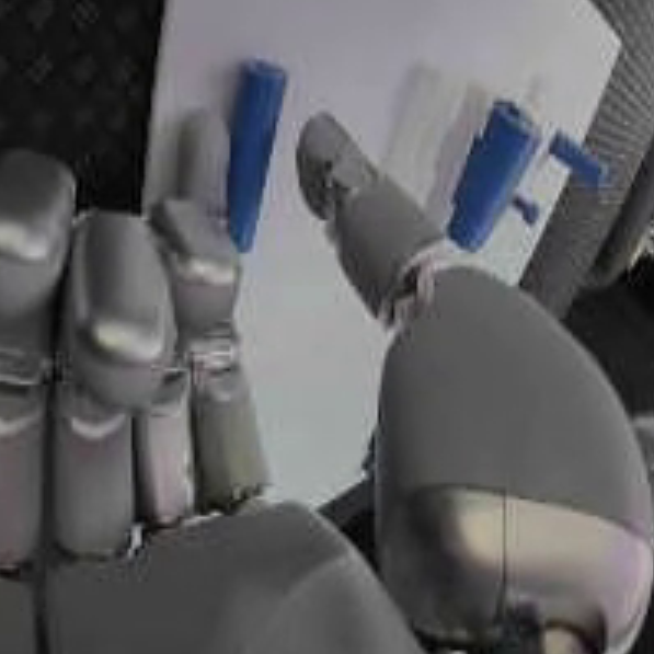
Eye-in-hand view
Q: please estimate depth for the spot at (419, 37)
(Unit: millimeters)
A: ~160 millimeters.
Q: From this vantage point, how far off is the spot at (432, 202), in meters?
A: ~0.226 meters.
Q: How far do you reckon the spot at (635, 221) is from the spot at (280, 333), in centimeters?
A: ~156.6 centimeters.
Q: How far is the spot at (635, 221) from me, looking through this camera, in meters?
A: ~1.305 meters.
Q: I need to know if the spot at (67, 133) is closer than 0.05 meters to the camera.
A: Nope.
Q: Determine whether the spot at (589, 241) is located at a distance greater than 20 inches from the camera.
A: Yep.
